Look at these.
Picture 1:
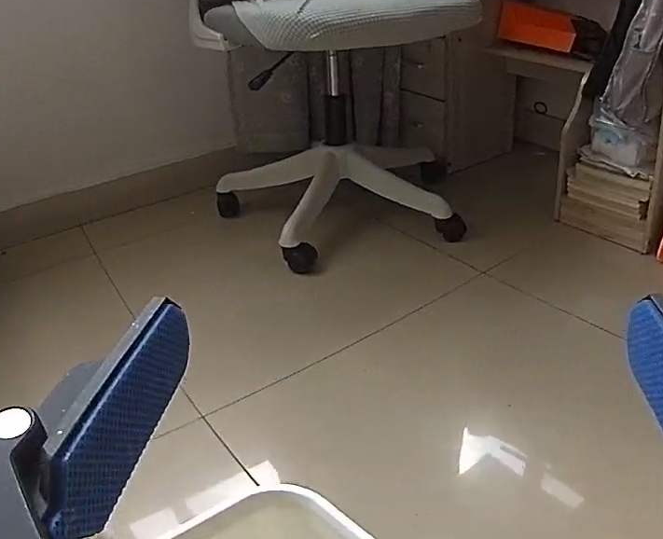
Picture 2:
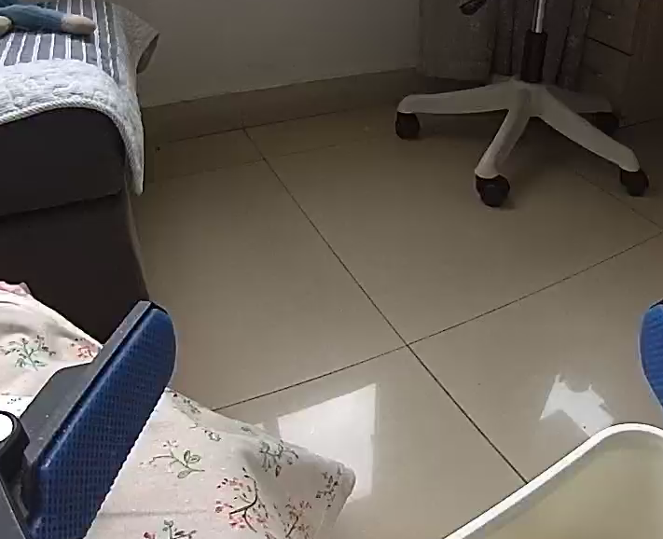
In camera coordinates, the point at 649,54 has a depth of 1.24 meters.
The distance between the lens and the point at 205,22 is 1.15 meters.
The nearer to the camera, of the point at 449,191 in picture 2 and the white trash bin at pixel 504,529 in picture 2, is the white trash bin at pixel 504,529 in picture 2.
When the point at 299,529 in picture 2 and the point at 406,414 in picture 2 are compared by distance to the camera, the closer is the point at 299,529 in picture 2.
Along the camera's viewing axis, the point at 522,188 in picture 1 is 1.39 meters out.
